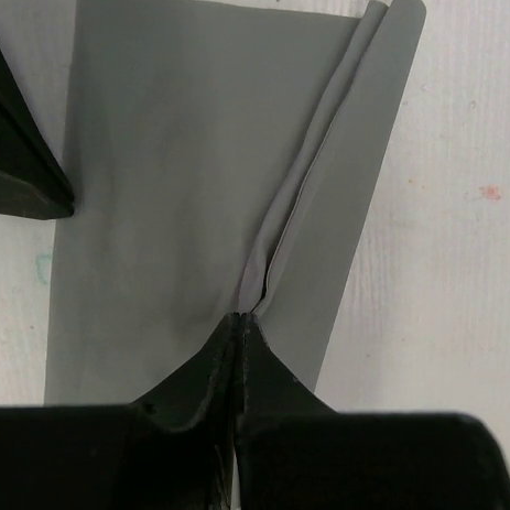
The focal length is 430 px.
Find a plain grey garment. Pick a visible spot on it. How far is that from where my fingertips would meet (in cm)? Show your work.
Where the fingertips would meet: pixel (242, 320), depth ~ 14.8 cm
Plain grey garment: pixel (201, 101), depth ~ 15.6 cm
Ahead = object depth - fingertip depth = 15.6 - 14.8 = 0.8 cm
Right of the fingertips ~ -1.5 cm
Down from the fingertips ~ -7.8 cm
Distance = sqrt(ahead**2 + right**2 + down**2) = sqrt(0.8**2 + (-1.5)**2 + (-7.8)**2) = 8.0 cm
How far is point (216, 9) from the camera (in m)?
0.152
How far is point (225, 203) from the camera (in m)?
0.164
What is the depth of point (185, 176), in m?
0.161
